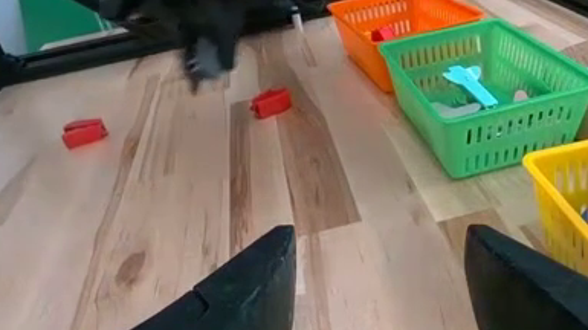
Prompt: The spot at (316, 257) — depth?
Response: 0.305 metres

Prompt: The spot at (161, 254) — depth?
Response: 0.340 metres

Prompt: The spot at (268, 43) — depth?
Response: 0.645 metres

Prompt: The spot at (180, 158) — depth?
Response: 0.444 metres

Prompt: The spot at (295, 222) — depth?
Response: 0.338 metres

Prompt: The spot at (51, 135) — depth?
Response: 0.541 metres

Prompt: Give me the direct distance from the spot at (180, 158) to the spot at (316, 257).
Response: 0.189 metres

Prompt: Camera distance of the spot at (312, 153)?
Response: 0.406 metres

